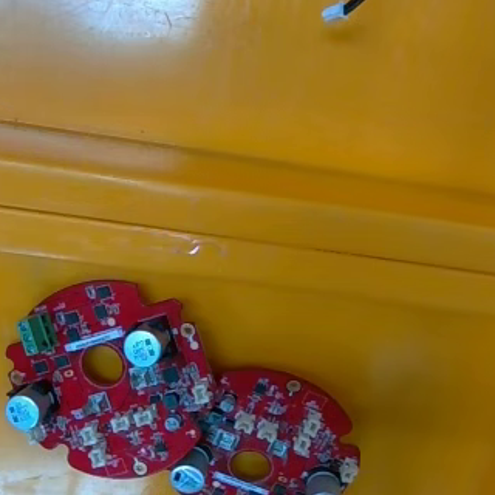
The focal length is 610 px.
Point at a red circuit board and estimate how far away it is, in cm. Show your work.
Location: (129, 426)
Edges: (75, 285), (148, 474)
Size in the image = √((148 - 75)² + (474 - 285)²) = 203 px
Real size ≈ 9.3 cm
Depth = focal length · real size / size in the image = 610 · 9.3 / 203 = 27.9 cm
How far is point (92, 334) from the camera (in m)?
0.26
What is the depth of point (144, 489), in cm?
29.7
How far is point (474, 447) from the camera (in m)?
0.30
